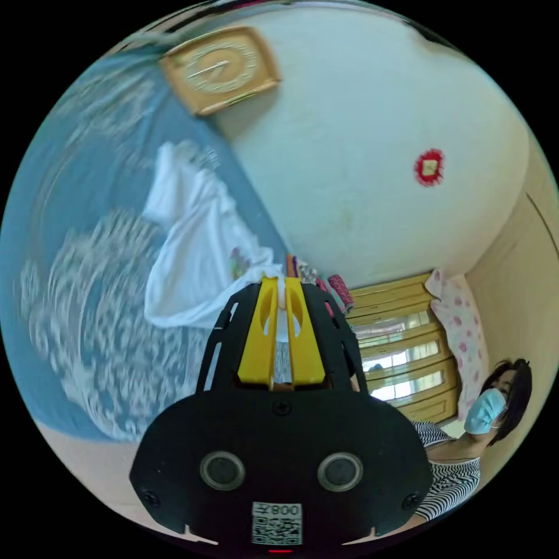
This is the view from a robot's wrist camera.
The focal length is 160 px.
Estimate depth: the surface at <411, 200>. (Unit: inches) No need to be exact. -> Roughly 28 in from the viewpoint.
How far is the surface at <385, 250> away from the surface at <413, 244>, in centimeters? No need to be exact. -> Roughly 26 cm.
